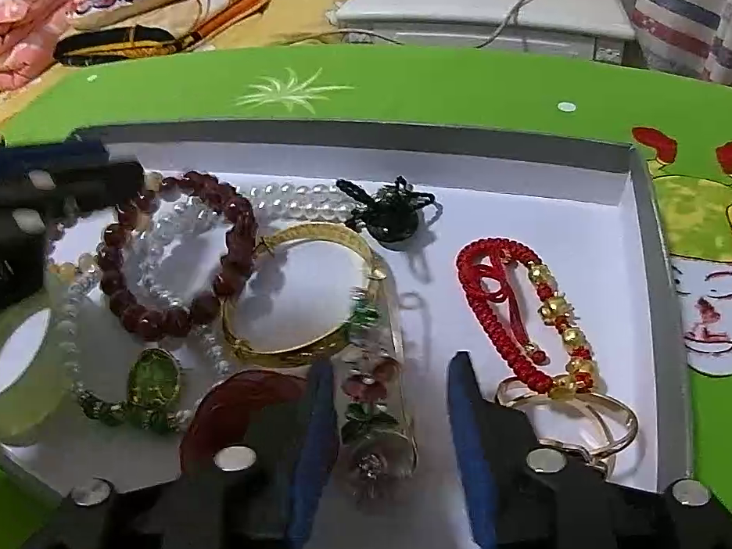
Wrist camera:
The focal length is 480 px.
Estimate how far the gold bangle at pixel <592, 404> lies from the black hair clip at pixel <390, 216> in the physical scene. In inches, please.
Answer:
4
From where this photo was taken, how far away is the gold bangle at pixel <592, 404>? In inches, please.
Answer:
5
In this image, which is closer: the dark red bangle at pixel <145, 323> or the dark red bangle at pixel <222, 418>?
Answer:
dark red bangle at pixel <222, 418>
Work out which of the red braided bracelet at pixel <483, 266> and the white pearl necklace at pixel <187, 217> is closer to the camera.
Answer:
red braided bracelet
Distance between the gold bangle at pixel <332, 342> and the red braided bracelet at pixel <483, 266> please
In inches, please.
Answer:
2
